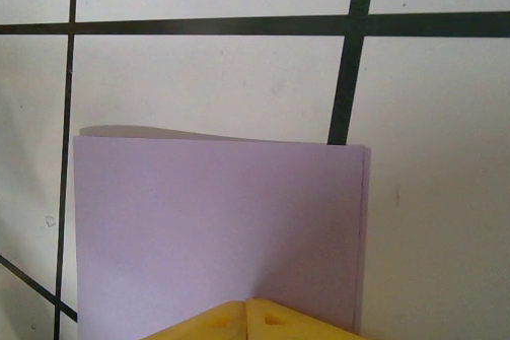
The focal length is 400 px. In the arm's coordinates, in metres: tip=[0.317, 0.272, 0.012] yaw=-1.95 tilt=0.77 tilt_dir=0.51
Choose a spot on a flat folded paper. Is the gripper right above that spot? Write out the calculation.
Flat folded paper: at (218, 220)
Where the gripper would land: (251, 319)
Offset right in the picture ~ -0.008 m
Offset up in the picture ~ 0.024 m
Picture right, in the arm's axes = (cos(yaw), sin(yaw)) = (cos(-1.95), sin(-1.95)) = (-0.370, -0.929)
Picture up, in the arm's axes = (-sin(yaw), cos(yaw)) = (0.929, -0.370)
Move = offset right * picture right + offset up * picture up = -0.008 * (-0.370, -0.929) + 0.024 * (0.929, -0.370) = (0.025, -0.001) m
Goal = tip + move = (0.317, 0.272) + (0.025, -0.001) = (0.342, 0.271) m
Distance to move = sqrt(0.025**2 + (-0.001)**2) = 0.025 m
Lined up (within 0.02 m)? 0.025 >= 0.02, so no
